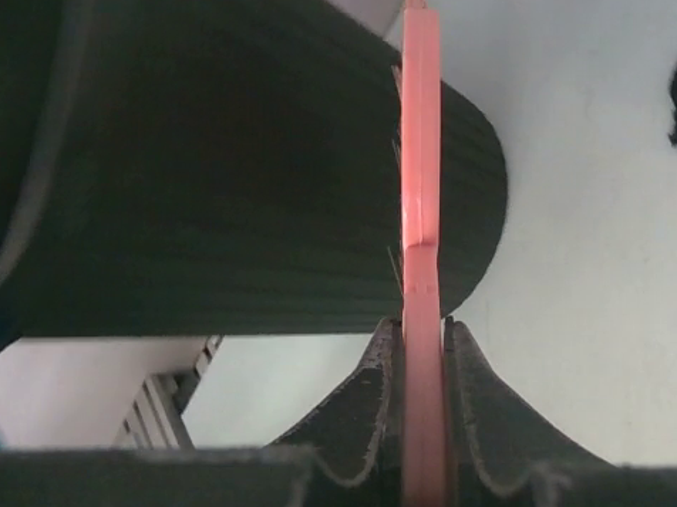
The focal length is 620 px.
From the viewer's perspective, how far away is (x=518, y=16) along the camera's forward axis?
0.410 meters

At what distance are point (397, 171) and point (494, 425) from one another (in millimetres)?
244

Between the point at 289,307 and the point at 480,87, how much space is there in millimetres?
220

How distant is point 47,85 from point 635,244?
35.4 centimetres

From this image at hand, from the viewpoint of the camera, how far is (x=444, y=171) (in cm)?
34.5

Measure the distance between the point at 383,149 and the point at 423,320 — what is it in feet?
0.650

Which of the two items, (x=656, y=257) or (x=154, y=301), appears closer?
(x=154, y=301)

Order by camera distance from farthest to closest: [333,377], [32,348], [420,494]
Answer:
[32,348]
[333,377]
[420,494]

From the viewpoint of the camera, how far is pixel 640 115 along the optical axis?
13.02 inches

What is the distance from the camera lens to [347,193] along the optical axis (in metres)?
0.298

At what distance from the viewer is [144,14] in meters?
0.214

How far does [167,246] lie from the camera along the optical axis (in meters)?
0.246

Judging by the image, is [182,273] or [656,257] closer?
[182,273]

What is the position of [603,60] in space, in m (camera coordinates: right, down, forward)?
(0.161, -0.118, 0.354)

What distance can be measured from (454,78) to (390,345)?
0.362 meters

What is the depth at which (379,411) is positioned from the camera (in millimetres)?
92

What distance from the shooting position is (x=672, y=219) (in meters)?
0.308

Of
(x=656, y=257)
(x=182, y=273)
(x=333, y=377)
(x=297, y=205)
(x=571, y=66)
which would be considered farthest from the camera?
(x=333, y=377)

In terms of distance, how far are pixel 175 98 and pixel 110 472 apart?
0.679 ft

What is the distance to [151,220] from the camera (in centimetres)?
23.6

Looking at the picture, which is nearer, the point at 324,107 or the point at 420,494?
the point at 420,494

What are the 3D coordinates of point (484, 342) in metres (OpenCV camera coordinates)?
(0.095, 0.058, 0.389)

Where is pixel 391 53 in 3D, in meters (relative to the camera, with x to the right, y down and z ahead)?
(0.030, -0.111, 0.339)
